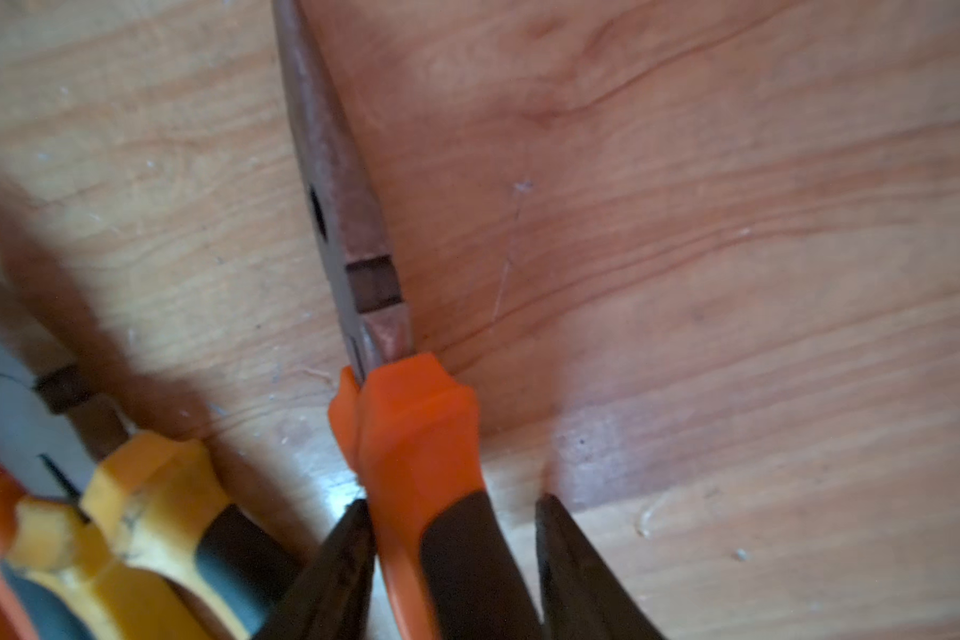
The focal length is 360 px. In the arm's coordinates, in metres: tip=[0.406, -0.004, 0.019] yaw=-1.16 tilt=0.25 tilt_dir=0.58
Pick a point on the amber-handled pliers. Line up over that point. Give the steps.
Amber-handled pliers: at (456, 592)
Spot straight below the gripper: (457, 504)
Gap right in the image ≈ 0.001 m
Gap up in the image ≈ 0.014 m (as if seen from straight overhead; perspective puts the point's pixel below the landing spot)
Image right, in the arm's axes = (cos(yaw), sin(yaw)) = (cos(-1.16), sin(-1.16)) = (0.399, -0.917)
Image up, in the arm's axes = (-sin(yaw), cos(yaw)) = (0.917, 0.399)
Move = gap right * image right + gap up * image up = 0.001 * (0.399, -0.917) + 0.014 * (0.917, 0.399) = (0.013, 0.005) m
Target = tip + move = (0.406, -0.004) + (0.013, 0.005) = (0.419, 0.001) m
Distance to move = sqrt(0.013^2 + 0.005^2) = 0.014 m
Lined up before the move (within 0.02 m)? 0.014 < 0.02, so yes
